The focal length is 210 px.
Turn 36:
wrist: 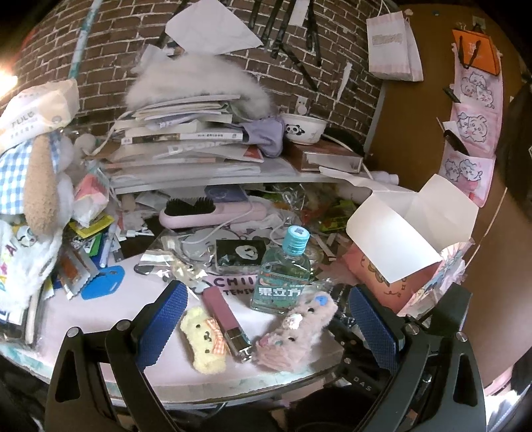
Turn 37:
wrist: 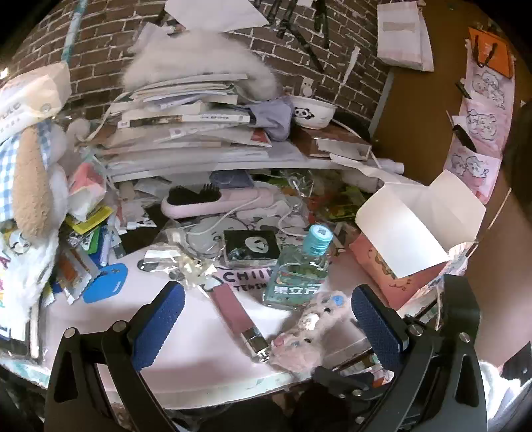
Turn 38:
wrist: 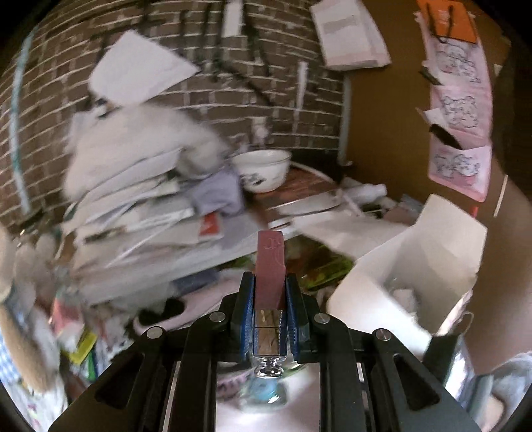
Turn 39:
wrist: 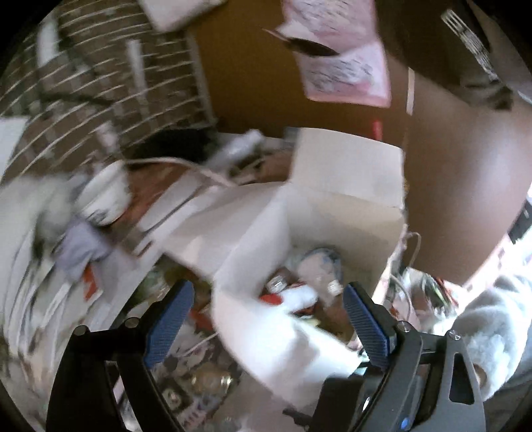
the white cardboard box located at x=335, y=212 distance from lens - 0.25 metres
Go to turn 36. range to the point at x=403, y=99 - 0.53 metres
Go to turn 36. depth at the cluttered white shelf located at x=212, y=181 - 0.35 metres
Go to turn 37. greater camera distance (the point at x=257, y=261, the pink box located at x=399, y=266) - the point at x=257, y=261
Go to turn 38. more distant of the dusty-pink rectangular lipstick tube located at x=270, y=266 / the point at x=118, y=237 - the point at x=118, y=237
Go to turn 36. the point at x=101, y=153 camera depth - 0.31 metres
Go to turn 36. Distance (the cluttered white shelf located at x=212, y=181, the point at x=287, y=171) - 0.15 metres
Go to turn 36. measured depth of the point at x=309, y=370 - 0.17 metres
